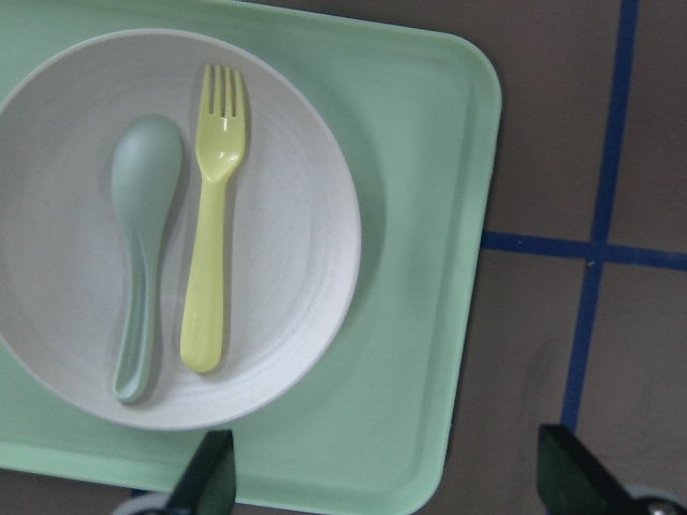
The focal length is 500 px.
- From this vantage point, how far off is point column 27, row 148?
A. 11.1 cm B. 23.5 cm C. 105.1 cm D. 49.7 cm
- B.
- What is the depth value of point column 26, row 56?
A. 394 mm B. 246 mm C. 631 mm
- B.
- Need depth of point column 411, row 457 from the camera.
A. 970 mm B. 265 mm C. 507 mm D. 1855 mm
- B.
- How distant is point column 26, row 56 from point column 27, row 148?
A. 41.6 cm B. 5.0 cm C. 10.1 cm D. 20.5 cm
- B.
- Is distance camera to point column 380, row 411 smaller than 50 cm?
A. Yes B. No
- A.
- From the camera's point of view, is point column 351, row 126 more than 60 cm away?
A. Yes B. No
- B.
